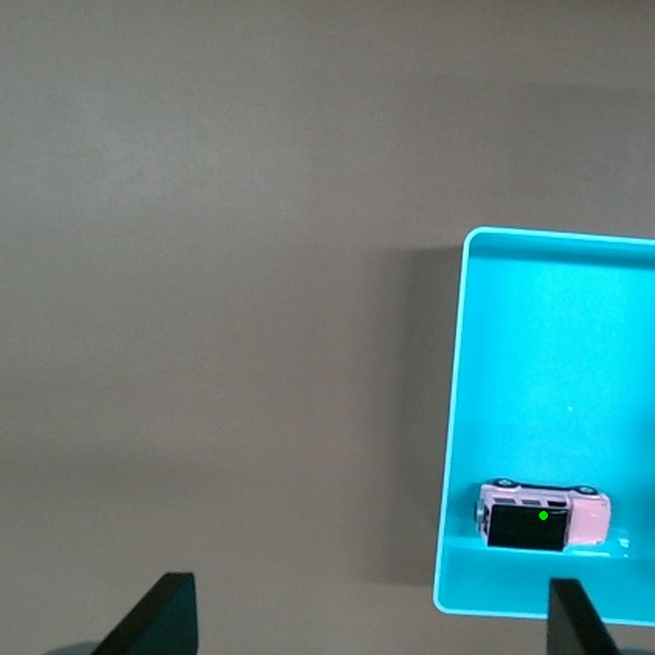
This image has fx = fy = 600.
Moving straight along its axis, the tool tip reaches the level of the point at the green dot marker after 13.9 inches.
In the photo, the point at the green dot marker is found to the right of the gripper.
